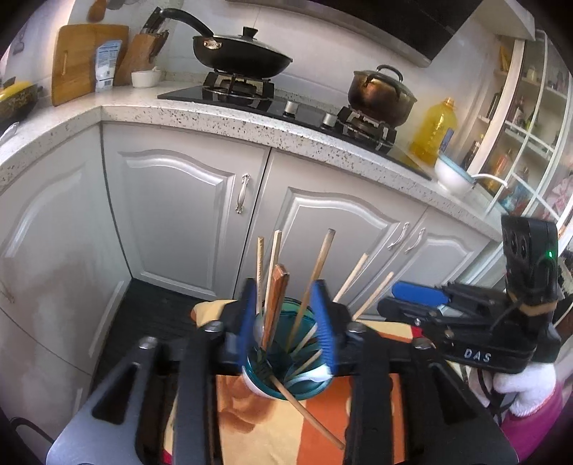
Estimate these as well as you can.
<question>Who's farther from the camera here, the white bowl at (451, 175) or the speckled countertop at (215, 118)? Answer in a sentence.</question>
<answer>The white bowl is the more distant one.</answer>
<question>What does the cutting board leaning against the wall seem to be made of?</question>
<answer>It looks like wood.</answer>
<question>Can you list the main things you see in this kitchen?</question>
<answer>I see cabinets, a stove with a black pan and a dark pot, a yellow bottle, a cutting board, and a container of utensils.</answer>
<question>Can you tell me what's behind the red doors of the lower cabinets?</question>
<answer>The lower cabinet doors are white, not red, and they're closed, so I can't see what's behind them.</answer>
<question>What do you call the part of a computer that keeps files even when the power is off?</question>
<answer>The storage drive.</answer>
<question>In this picture, how far from the camera is the dark pot at (380, 93)? Tell me briefly.</question>
<answer>Roughly 50.2 centimeters.</answer>
